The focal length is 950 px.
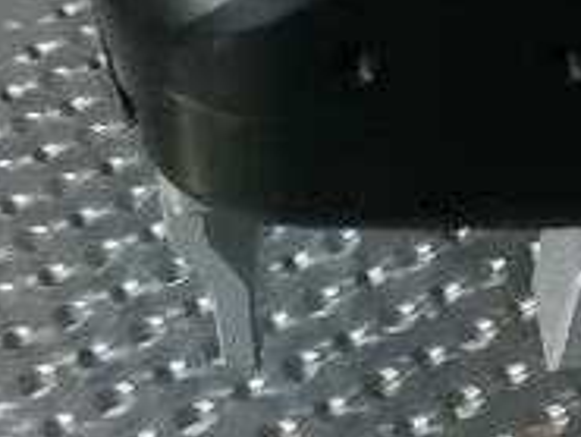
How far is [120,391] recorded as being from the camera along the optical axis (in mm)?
227

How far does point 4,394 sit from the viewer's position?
228 millimetres

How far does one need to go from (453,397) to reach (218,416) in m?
0.056

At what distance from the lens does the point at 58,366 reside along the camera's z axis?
0.233 metres

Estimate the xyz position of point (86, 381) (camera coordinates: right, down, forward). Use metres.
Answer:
(-0.049, 0.039, 0.230)

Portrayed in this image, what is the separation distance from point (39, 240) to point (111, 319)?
3.5cm

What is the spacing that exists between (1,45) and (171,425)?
0.148 metres

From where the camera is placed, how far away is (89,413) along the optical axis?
22.4 cm

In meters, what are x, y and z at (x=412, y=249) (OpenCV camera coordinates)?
(0.033, 0.008, 0.252)

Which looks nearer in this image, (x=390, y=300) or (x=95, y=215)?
(x=390, y=300)

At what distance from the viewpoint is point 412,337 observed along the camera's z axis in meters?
0.235

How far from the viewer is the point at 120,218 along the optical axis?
10.34 inches

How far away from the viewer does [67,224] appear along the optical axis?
0.261 m

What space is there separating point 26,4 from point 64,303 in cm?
12.2

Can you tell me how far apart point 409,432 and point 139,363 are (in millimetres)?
68

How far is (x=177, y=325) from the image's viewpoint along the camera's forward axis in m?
0.240

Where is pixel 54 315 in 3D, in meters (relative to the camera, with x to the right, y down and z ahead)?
(-0.059, 0.025, 0.242)

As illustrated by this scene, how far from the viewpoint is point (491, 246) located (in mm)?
252
